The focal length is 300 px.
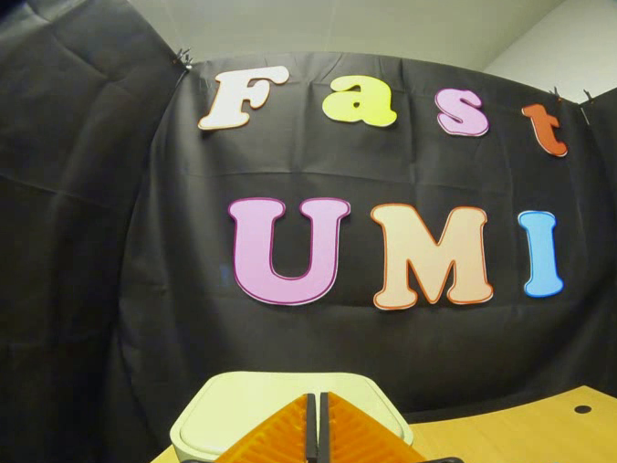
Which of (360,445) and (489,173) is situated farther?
(489,173)

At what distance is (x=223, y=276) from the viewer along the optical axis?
0.700 metres

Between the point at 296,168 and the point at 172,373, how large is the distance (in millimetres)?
734

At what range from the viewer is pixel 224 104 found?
2.632 feet

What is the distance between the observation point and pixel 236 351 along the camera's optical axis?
0.664m

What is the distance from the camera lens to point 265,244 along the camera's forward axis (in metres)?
0.697

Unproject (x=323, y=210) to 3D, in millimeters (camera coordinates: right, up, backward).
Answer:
(37, 59, -703)

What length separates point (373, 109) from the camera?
77.8 centimetres

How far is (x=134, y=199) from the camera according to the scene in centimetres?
72.4

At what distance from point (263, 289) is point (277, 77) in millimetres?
749

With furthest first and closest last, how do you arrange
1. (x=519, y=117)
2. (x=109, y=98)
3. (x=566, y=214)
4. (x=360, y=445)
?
(x=519, y=117), (x=566, y=214), (x=109, y=98), (x=360, y=445)

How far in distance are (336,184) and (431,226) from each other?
0.275 m

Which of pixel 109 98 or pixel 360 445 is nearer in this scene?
pixel 360 445

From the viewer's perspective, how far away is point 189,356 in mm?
678

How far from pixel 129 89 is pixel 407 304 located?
3.258 feet

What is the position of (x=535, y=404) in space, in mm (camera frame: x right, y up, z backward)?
(608, -513, -452)

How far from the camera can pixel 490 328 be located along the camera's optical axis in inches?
24.47
